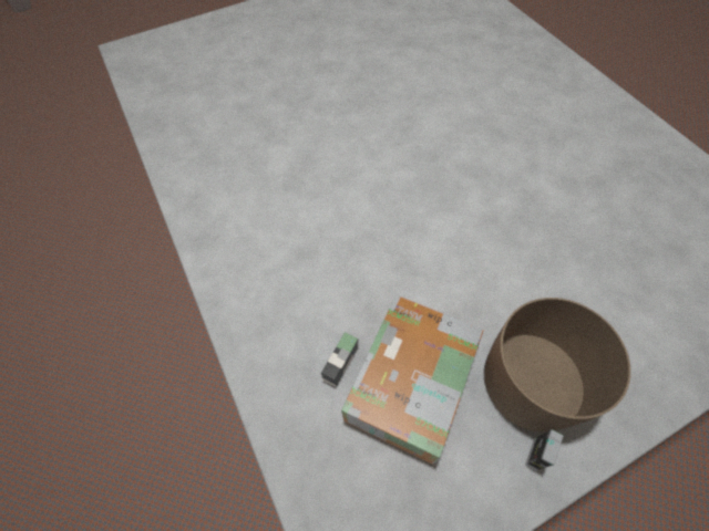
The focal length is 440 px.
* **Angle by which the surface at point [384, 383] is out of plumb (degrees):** 90
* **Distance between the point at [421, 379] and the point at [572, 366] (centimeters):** 26.3
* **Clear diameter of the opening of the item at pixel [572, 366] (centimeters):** 16.2
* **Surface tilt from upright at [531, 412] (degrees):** 1
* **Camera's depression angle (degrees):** 60
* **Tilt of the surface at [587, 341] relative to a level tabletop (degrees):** 87
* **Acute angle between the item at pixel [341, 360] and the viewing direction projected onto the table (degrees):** 30
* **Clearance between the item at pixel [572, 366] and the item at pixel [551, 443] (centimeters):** 0.5
